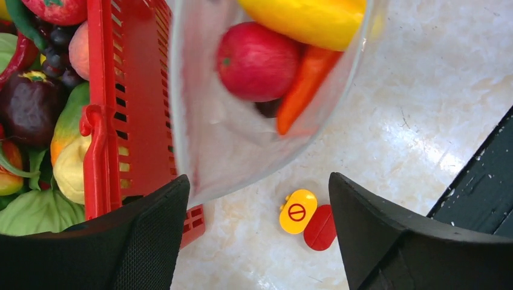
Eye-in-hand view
How far sideways must you move the gripper to be aligned with the orange carrot at <319, 60> (centimetres)? -> right 5.0 cm
what's the forward distance to the orange carrot at <319, 60> from the fingertips along the approach axis
(Unit: centimetres) -> about 11.6 cm
